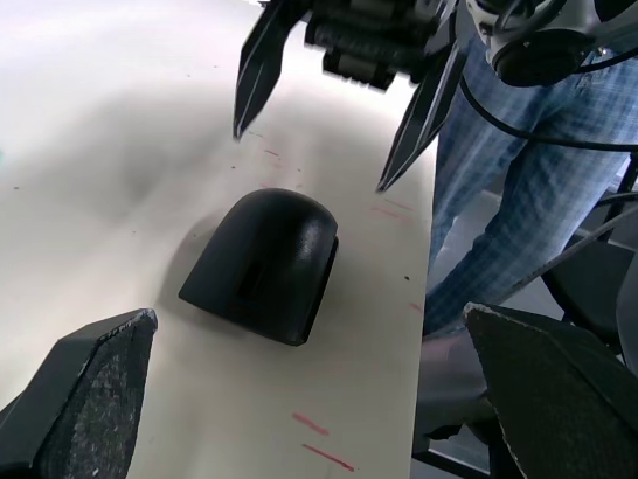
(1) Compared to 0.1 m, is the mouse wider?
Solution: no
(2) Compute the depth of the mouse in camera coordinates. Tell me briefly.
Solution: The camera is 0.217 m from the mouse.
